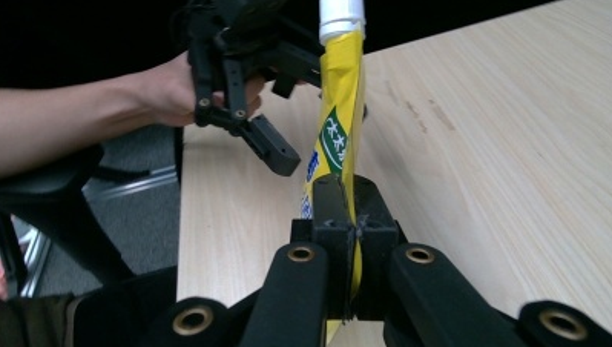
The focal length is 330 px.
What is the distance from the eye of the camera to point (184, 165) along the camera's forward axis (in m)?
0.380

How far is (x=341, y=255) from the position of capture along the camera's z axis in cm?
8.0

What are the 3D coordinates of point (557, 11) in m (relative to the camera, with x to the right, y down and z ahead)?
(0.321, -0.207, 0.421)

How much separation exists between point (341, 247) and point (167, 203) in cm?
120.3

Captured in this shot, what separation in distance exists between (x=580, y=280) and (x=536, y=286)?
3.0cm

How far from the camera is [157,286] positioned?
40.7cm

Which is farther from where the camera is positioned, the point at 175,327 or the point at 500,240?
the point at 500,240

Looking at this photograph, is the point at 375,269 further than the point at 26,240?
No

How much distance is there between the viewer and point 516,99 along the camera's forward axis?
346 millimetres

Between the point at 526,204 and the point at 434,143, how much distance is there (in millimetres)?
97

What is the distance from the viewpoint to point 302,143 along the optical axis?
0.367 meters

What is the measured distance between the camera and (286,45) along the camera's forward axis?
0.256 meters

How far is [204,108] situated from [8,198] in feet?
1.008

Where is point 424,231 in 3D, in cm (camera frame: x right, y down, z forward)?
(9.9, 4.8, 27.8)

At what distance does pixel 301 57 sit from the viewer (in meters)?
0.253

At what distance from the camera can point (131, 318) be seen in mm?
365

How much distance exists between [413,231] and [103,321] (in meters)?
0.346

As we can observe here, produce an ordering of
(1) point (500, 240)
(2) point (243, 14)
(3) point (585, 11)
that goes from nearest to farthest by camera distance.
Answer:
(2) point (243, 14)
(1) point (500, 240)
(3) point (585, 11)

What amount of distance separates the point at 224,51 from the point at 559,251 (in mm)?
282

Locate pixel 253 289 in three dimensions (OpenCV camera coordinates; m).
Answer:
(-0.043, 0.096, 0.276)

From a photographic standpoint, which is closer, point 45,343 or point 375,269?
point 375,269

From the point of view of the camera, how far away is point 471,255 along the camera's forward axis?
258mm

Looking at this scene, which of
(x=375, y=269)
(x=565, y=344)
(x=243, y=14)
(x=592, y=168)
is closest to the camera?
(x=565, y=344)
